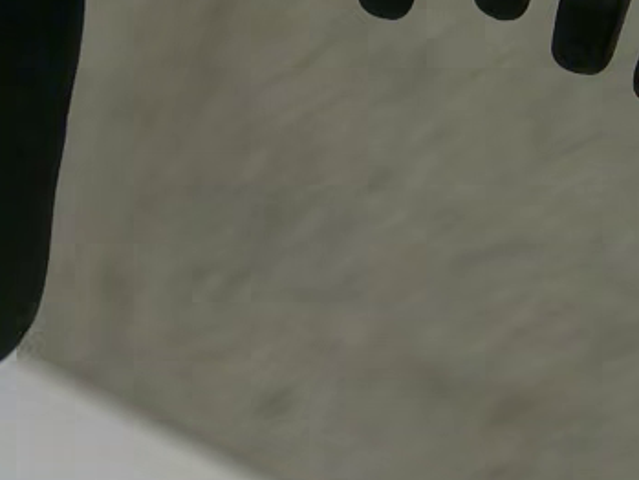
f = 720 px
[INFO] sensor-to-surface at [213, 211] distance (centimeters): 65.1
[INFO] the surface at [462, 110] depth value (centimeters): 60.2
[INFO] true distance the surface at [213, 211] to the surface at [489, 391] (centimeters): 28.9
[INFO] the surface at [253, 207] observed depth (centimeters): 64.3
